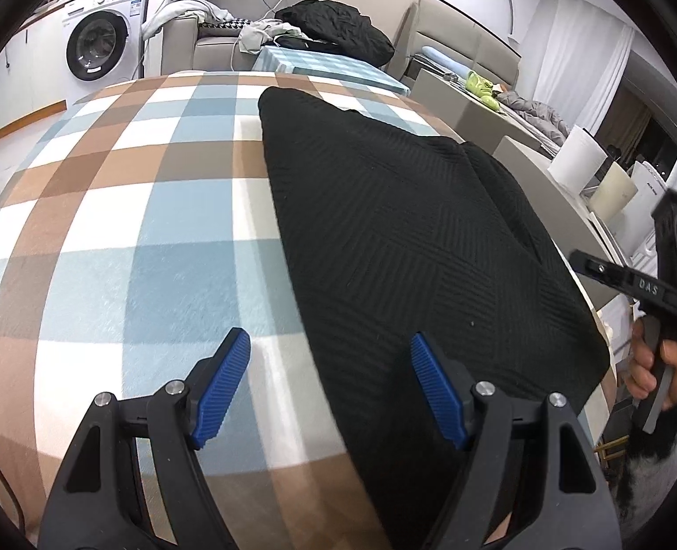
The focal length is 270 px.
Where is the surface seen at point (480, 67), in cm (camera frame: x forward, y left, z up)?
(212.3, -167.6, 233.6)

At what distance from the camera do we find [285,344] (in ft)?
0.39

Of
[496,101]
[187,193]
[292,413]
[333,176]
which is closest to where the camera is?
[292,413]

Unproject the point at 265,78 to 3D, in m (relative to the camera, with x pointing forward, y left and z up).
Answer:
(0.337, 0.111, 0.309)

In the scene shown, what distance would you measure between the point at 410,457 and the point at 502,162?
22.25 inches

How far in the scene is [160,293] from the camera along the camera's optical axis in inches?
4.40

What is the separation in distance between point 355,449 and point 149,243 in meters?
0.15

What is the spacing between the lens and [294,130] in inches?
8.23

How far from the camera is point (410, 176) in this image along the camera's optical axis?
0.693 ft

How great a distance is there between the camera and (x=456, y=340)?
0.13 m

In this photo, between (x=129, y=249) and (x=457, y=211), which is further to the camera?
(x=457, y=211)

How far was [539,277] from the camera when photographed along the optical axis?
0.18m

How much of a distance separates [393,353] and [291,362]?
0.05m

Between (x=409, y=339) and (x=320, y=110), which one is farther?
(x=320, y=110)

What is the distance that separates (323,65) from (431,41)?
1942mm

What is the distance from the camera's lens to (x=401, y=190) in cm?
19.5

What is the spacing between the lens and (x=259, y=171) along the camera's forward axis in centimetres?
18.4

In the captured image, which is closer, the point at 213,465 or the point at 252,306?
the point at 213,465

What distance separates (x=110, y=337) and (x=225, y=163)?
14.7 cm

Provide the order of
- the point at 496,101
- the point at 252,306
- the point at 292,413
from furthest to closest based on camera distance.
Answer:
the point at 496,101 → the point at 252,306 → the point at 292,413

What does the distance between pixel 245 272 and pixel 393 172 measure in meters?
0.14

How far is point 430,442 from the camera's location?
100 millimetres

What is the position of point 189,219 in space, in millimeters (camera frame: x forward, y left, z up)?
(142, 88, 32)
